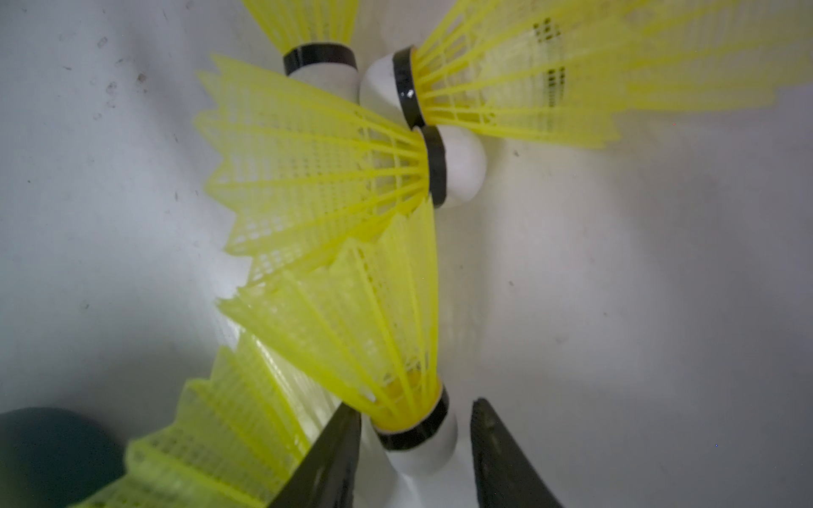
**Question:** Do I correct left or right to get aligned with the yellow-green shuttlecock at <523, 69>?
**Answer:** right

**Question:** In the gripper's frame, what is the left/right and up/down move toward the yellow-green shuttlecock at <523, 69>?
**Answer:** 33 mm right, 95 mm up

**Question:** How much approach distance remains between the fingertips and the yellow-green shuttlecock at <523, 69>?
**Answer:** about 34 mm

